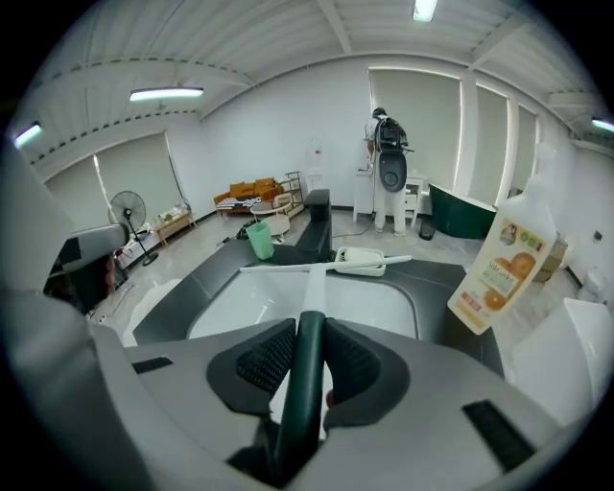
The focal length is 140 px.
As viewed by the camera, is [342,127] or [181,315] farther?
[342,127]

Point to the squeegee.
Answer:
(304, 383)

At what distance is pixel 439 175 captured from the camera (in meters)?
2.079

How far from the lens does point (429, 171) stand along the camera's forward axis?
2.125 m

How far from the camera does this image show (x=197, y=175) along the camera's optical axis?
341.6cm

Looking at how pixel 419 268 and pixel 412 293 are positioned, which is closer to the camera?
pixel 412 293

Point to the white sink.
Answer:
(216, 313)

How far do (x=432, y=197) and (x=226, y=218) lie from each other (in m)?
4.677

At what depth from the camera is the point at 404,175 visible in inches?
59.28

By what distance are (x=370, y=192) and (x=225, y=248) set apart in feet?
7.455

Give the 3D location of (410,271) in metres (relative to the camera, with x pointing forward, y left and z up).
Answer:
(0.353, -0.271, -0.068)

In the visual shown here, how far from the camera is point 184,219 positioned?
313.6cm

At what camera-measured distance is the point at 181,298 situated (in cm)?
34.2

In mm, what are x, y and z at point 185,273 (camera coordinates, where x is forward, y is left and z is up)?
(1820, 1937, -412)

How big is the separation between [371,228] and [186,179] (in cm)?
495.2

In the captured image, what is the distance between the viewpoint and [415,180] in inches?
72.46

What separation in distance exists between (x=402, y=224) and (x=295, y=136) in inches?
106.47

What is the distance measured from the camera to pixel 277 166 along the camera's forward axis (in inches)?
123.00

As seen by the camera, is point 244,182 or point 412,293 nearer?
point 412,293
